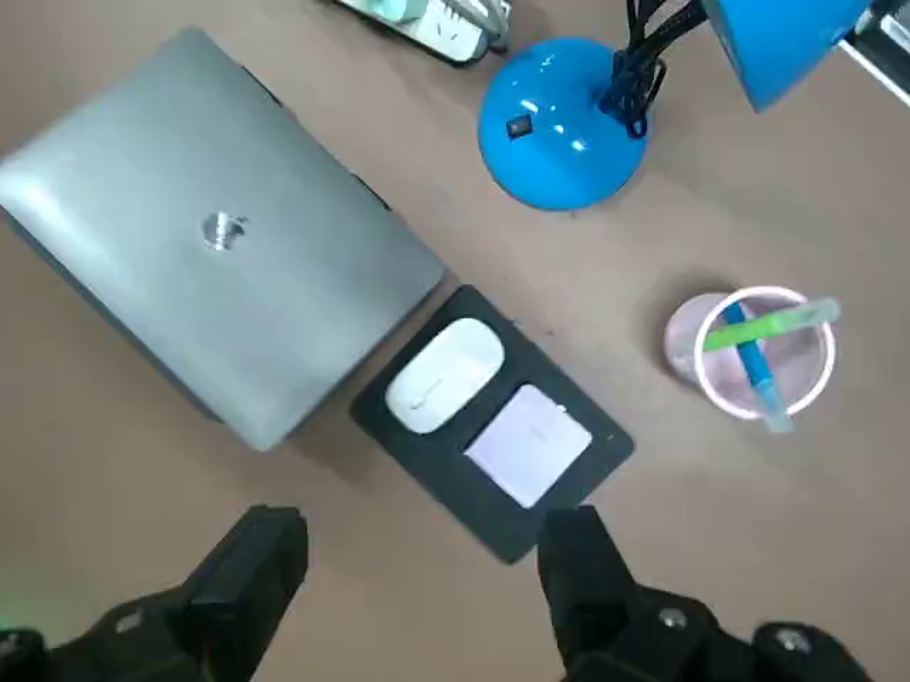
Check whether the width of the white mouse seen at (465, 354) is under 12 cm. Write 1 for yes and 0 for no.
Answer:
1
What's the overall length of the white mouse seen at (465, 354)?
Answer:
approximately 11.1 cm
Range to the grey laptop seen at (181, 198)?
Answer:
approximately 43.9 cm
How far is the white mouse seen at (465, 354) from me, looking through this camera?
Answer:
approximately 46.1 cm
